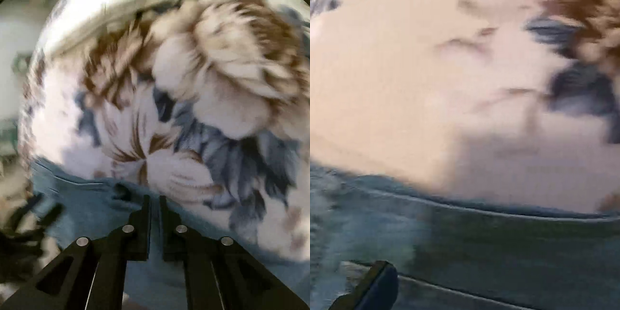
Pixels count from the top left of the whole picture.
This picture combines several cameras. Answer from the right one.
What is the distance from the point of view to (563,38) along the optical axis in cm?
19.0

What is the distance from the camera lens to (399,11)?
21.4 cm

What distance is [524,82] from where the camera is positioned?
0.18 metres

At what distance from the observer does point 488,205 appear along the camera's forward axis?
6.53 inches

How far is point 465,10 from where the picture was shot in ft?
0.68

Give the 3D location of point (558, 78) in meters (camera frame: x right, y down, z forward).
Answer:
(0.060, -0.051, 0.183)

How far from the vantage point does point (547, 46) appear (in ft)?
0.62

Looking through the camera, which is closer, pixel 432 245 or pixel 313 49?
pixel 432 245

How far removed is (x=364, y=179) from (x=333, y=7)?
0.545 ft

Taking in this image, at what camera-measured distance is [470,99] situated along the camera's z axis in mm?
186

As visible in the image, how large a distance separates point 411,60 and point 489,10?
0.07 metres

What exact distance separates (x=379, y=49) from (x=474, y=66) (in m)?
0.07

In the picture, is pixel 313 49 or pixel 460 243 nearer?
pixel 460 243

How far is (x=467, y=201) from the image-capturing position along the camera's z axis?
0.17m

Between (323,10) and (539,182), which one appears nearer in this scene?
(539,182)

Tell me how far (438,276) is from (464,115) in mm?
97

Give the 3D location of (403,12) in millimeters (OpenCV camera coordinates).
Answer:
(-51, -111, 213)
